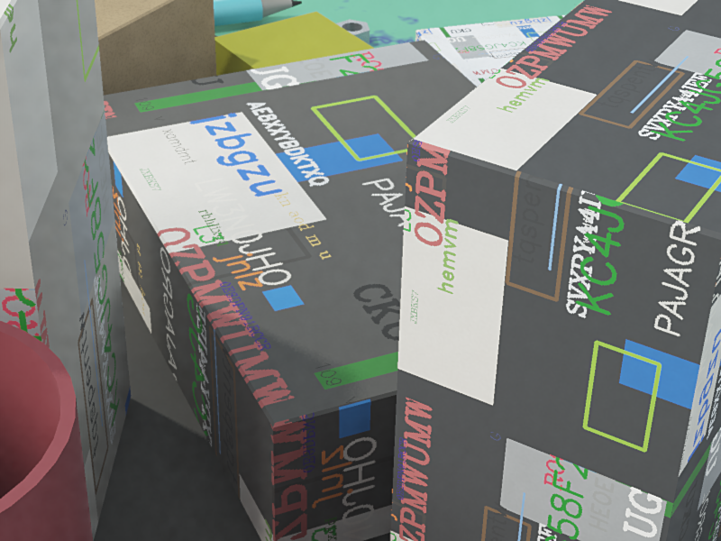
### Estimate how far point [294, 248] lies from point [670, 349] in the physical scene. A rough figure will do.
209 mm or so.

### What is the depth value of point [698, 324]? A rough figure will do.
247 mm.

### Work out how far point [294, 248] is from the camera's viewpoint. A rough figure will do.
Close to 447 mm.

### Can you tell how much farther the camera is from point [369, 131] than from point [275, 495]? A rough figure will do.
123 mm more distance.

### Pick the nearer of point [533, 23] and point [670, 349].
Closer: point [670, 349]

### For this image, determine the depth of point [637, 327]. A rough figure will do.
It's 255 mm away.

